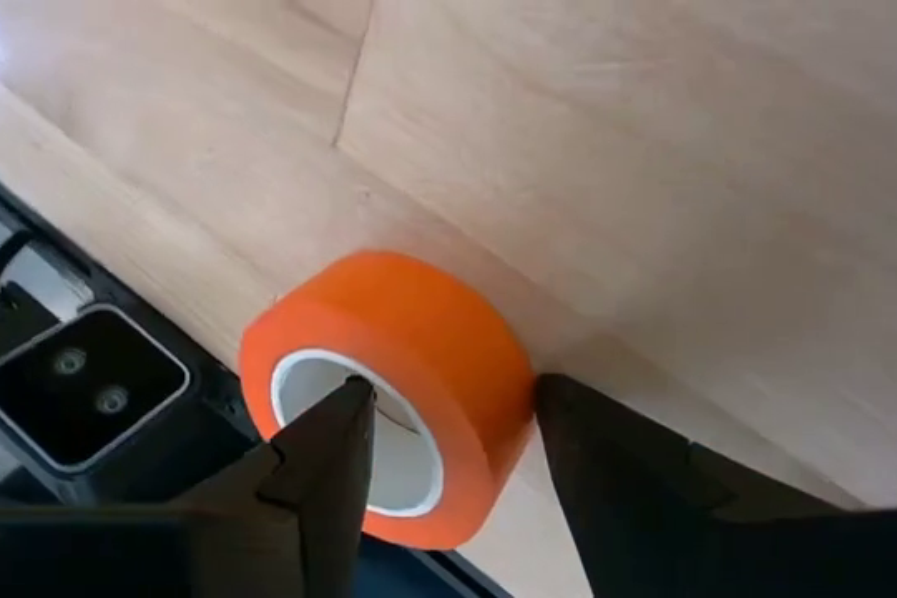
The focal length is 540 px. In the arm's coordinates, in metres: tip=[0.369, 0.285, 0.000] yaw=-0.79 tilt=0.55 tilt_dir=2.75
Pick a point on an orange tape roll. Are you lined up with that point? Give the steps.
Orange tape roll: pixel (391, 392)
Spot straight below the gripper: (457, 395)
Offset right in the picture ≈ -0.007 m
Offset up in the picture ≈ 0.008 m
Picture right, in the arm's axes = (cos(yaw), sin(yaw)) = (cos(-0.79), sin(-0.79)) = (0.704, -0.710)
Picture up, in the arm's axes = (-sin(yaw), cos(yaw)) = (0.710, 0.704)
Move = offset right × picture right + offset up × picture up = -0.007 × (0.704, -0.710) + 0.008 × (0.710, 0.704) = (0.001, 0.011) m
Target = tip + move = (0.369, 0.285) + (0.001, 0.011) = (0.370, 0.296) m
Length of the move = √(0.001² + 0.011²) = 0.011 m
Lined up (within 0.02 m)? 0.011 < 0.02, so yes
